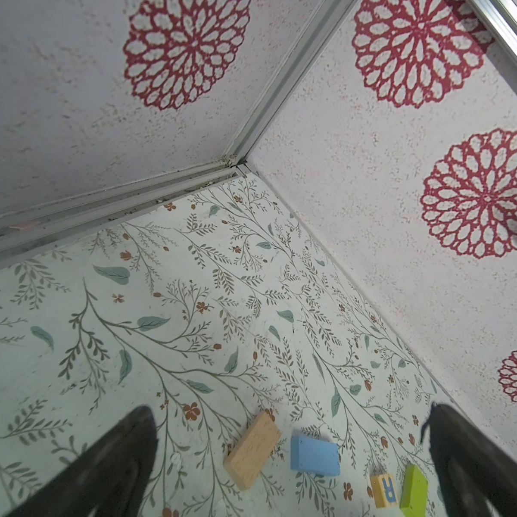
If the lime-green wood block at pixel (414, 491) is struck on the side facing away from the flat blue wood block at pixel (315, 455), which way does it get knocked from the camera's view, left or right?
Left
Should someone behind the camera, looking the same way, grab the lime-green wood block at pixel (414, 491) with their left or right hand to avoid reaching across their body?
Right
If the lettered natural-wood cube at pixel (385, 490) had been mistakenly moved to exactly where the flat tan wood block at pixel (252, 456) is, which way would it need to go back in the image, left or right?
Right
